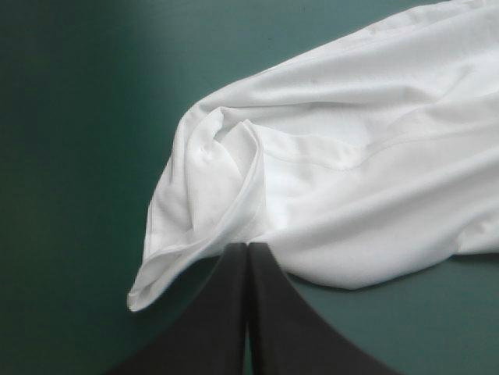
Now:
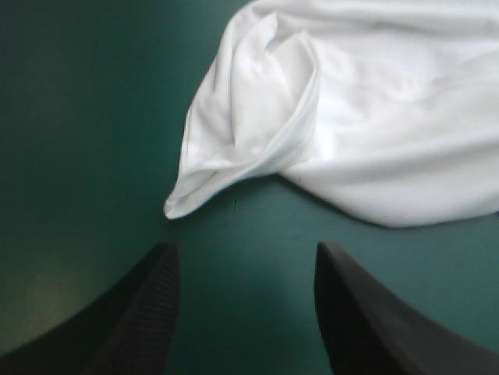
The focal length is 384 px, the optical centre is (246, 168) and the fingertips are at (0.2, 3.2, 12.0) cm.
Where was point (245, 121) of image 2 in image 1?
[201, 204]
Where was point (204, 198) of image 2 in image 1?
[165, 284]
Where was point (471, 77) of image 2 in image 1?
[396, 138]
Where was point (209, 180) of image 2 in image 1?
[170, 266]
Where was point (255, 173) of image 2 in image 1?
[211, 252]
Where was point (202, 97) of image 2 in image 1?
[161, 189]
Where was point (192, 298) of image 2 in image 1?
out of view
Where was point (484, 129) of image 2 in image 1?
[416, 180]
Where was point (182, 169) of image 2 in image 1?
[144, 260]
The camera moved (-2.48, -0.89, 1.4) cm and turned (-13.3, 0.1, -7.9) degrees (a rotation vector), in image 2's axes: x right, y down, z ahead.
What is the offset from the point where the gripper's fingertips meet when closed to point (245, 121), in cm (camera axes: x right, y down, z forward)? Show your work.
Same point in image 1: (201, 204)
Lens distortion: small
Corrected for the turn = (201, 204) rotated by (13.3, -0.1, 7.9) degrees = (202, 108)
Disparity in x = 202 − 245 = -43 px
Pixels from centre = 202 − 246 = -44 px
Depth = (focal length × move right − pixels from centre × move ahead) ÷ disparity = (384 × (-2.48) − (-44) × 1.4) ÷ (-43) = (-952.32 − (-61.6)) ÷ (-43) = -890.72 ÷ (-43) = 20.7 cm
Right of the camera = (x − centre x) × depth ÷ focal length = (245 − 246) × 20.7 ÷ 384 = -0.1 cm
Down from the camera = (y − centre y) × depth ÷ focal length = (121 − 168) × 20.7 ÷ 384 = -2.5 cm
From the fingertips = (right, down, depth) − fingertips = (-0.1, -2.5, 20.7) − (0.2, 3.2, 12.0) = (-0.3, -5.7, 8.7) cm
Is that point where the fingertips would close? no
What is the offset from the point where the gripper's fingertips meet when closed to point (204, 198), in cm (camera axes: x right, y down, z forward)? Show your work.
Same point in image 1: (165, 284)
Lens distortion: small
Corrected for the turn = (165, 284) rotated by (13.3, -0.1, 7.9) degrees = (159, 180)
Disparity in x = 159 − 204 = -45 px
Pixels from centre = 159 − 246 = -87 px
Depth = (focal length × move right − pixels from centre × move ahead) ÷ disparity = (384 × (-2.48) − (-87) × 1.4) ÷ (-45) = (-952.32 − (-121.8)) ÷ (-45) = -830.52 ÷ (-45) = 18.5 cm
Right of the camera = (x − centre x) × depth ÷ focal length = (204 − 246) × 18.5 ÷ 384 = -2.0 cm
Down from the camera = (y − centre y) × depth ÷ focal length = (198 − 168) × 18.5 ÷ 384 = 1.4 cm
From the fingertips = (right, down, depth) − fingertips = (-2.0, 1.4, 18.5) − (0.2, 3.2, 12.0) = (-2.2, -1.8, 6.5) cm
Is that point where the fingertips would close? no
